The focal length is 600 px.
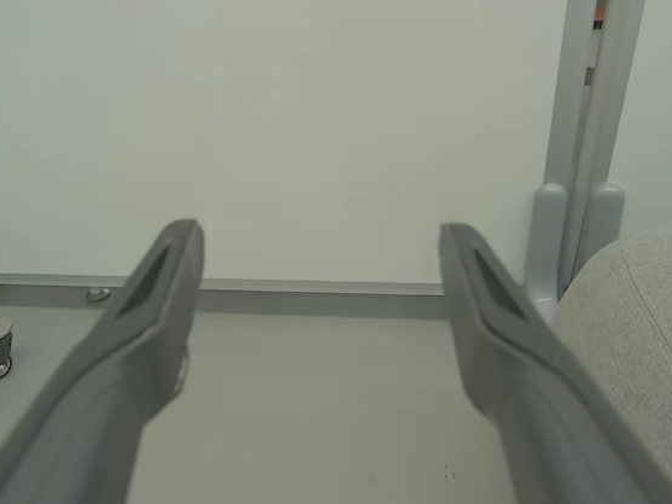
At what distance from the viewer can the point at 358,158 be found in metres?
0.706

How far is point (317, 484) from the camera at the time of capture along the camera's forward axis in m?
0.637

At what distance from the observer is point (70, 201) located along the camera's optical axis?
76.6 centimetres

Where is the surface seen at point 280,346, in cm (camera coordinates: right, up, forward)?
(-7.4, -12.6, 80.9)

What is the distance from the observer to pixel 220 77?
66.2 centimetres

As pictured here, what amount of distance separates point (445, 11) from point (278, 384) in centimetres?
48.0

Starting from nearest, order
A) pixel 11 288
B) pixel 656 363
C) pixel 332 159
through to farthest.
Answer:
pixel 656 363 → pixel 332 159 → pixel 11 288

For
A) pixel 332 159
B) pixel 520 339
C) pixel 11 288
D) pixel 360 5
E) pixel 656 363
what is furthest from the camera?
pixel 11 288

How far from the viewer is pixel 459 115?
2.194 feet

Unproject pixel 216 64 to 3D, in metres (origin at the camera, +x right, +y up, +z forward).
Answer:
(-0.136, 0.215, 0.654)

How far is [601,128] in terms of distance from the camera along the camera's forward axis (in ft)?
2.173

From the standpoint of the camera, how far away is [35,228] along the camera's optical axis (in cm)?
79.4

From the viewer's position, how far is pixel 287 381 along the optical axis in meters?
0.756

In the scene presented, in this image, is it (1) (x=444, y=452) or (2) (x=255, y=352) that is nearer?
(1) (x=444, y=452)

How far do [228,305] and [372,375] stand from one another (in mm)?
245

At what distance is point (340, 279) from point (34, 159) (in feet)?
1.413

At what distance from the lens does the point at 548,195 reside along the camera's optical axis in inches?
27.58

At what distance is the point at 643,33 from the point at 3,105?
74.0 cm

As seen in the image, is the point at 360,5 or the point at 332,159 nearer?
the point at 360,5

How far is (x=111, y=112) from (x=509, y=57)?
0.467m

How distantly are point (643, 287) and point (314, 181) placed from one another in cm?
41.3

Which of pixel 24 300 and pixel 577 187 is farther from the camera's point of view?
pixel 24 300

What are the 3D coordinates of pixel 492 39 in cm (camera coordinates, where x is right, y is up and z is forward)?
(16.9, 22.8, 62.1)
